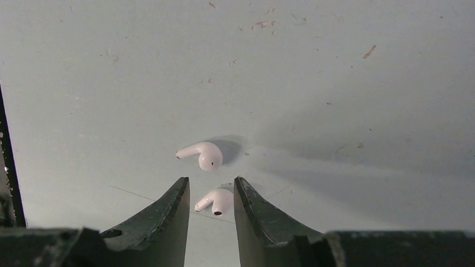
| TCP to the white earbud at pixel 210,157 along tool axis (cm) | 2.4 |
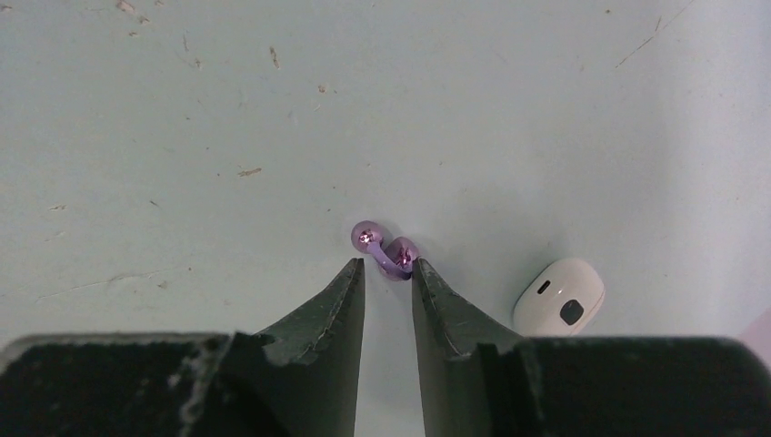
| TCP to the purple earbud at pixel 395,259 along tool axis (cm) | 1.2 |
